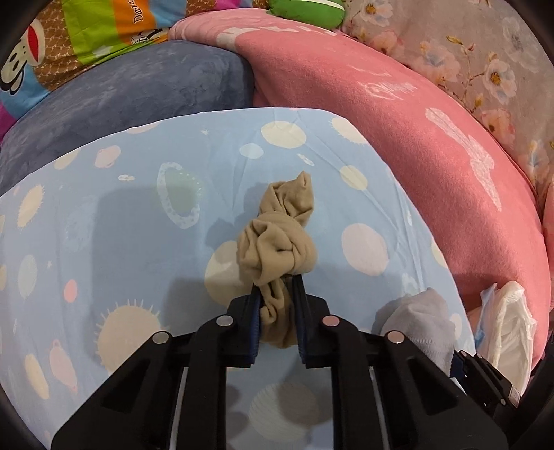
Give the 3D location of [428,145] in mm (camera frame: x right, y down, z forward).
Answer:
(215, -113, 233)

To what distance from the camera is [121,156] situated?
169mm

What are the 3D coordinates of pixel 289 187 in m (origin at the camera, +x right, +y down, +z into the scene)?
(0.007, -0.024, 0.135)

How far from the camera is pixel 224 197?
16.6cm

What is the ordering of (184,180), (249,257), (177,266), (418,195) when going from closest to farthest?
1. (249,257)
2. (177,266)
3. (184,180)
4. (418,195)

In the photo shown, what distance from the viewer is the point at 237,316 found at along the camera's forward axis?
0.084 metres

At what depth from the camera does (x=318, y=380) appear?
11.2 centimetres

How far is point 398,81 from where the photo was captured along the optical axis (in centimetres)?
35.1

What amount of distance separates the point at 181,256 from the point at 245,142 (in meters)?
0.130

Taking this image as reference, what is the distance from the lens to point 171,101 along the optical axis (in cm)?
33.8

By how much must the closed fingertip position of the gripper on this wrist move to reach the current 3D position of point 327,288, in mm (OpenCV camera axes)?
(36, 11, 15)

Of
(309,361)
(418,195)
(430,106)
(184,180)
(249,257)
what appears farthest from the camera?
(430,106)

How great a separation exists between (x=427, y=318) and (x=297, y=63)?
16.31 inches

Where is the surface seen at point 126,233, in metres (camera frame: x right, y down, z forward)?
(-0.117, 0.007, 0.135)

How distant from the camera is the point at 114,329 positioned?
10.0 centimetres

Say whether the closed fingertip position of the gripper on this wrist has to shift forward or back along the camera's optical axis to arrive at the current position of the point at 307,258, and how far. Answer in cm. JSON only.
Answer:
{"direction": "back", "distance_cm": 2.2}

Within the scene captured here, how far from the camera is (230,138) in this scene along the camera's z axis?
0.203 meters

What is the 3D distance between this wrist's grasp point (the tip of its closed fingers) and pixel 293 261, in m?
0.034

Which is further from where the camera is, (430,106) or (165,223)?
(430,106)

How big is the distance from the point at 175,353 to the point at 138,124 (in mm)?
406

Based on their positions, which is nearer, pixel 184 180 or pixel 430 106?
pixel 184 180

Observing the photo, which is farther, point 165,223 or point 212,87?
point 212,87

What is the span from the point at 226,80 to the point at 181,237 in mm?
430

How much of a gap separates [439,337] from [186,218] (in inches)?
7.77

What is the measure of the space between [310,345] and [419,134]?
309 millimetres

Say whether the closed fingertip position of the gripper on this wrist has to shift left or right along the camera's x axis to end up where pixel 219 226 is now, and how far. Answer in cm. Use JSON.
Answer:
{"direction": "left", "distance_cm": 4.2}

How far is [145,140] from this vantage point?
18.5cm
